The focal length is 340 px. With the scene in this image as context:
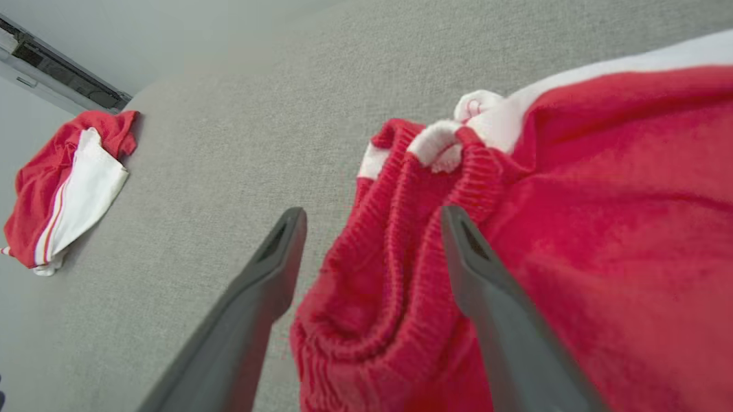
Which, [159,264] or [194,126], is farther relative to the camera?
[194,126]

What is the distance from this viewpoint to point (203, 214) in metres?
0.267

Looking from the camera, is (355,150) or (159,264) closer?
(355,150)

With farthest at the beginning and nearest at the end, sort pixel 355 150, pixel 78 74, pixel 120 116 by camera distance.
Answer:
pixel 78 74 > pixel 120 116 > pixel 355 150

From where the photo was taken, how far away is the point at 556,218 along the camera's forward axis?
13.1 cm

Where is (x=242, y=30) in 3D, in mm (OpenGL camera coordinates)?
(-291, 411, -761)

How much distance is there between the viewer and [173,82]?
0.452 metres

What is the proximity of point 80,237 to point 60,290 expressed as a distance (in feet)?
0.201

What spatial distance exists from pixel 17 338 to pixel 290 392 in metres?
0.452

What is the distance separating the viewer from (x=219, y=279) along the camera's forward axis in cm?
23.1

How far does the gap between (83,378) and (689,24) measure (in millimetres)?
478

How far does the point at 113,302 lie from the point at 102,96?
1.051m

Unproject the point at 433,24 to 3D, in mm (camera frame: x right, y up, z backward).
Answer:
(47, 128, -232)

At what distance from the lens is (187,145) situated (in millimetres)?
330

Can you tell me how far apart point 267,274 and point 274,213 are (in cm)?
15.1

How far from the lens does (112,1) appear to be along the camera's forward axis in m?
0.730

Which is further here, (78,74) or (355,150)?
(78,74)

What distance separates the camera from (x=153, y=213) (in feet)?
1.020

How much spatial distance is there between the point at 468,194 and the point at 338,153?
0.375 ft

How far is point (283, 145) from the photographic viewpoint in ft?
0.824

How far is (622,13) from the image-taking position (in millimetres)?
166

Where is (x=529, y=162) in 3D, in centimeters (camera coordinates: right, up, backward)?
(6.5, 1.7, -13.6)

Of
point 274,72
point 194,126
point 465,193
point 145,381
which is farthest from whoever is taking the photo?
point 194,126
